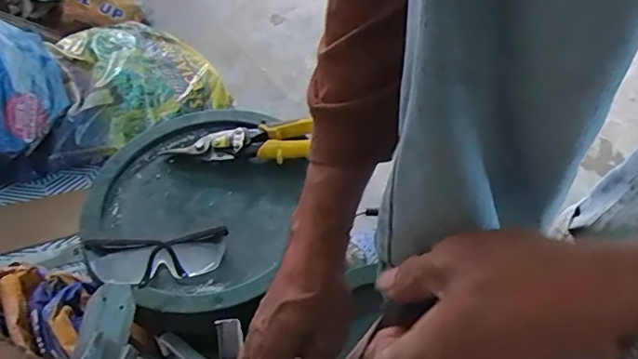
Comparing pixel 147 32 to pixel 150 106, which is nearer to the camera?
pixel 150 106

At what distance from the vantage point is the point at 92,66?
41.07 inches

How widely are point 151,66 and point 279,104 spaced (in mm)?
300

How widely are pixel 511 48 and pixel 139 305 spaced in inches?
18.50

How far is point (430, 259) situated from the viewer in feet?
0.905

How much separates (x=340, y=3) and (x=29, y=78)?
2.530 feet

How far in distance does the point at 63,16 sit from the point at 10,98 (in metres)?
0.514

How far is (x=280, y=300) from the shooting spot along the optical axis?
400 mm

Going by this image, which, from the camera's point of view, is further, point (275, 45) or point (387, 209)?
point (275, 45)

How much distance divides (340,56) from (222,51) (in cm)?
103.4

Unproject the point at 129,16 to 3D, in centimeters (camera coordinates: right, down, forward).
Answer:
(-48.0, -41.4, 132.2)

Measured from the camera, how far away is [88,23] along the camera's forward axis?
1.286m

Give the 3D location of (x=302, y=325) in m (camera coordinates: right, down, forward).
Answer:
(-0.012, 0.110, 0.391)

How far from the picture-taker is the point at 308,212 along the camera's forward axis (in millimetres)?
396

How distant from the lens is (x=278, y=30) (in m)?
1.452

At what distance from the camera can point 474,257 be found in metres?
0.250

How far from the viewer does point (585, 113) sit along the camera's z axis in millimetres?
238

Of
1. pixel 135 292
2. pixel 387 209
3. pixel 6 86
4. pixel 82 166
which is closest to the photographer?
pixel 387 209

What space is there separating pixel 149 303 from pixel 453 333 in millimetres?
395

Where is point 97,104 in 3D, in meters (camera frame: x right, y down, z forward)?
(-0.430, -0.145, 1.011)

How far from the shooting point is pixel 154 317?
55.6cm

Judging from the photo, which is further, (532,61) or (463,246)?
(463,246)

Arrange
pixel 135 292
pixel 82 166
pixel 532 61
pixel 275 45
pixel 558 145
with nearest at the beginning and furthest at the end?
1. pixel 532 61
2. pixel 558 145
3. pixel 135 292
4. pixel 82 166
5. pixel 275 45
